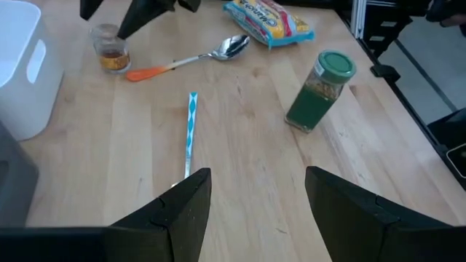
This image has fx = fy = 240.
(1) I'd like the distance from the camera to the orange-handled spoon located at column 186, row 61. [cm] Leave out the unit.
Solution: 36.5
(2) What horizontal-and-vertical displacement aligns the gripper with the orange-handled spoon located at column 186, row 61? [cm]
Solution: left 8.7, up 3.6
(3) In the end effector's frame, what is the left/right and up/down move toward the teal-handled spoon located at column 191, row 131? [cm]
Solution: left 6.5, down 4.2
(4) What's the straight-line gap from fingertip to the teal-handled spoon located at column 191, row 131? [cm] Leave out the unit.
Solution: 19.6
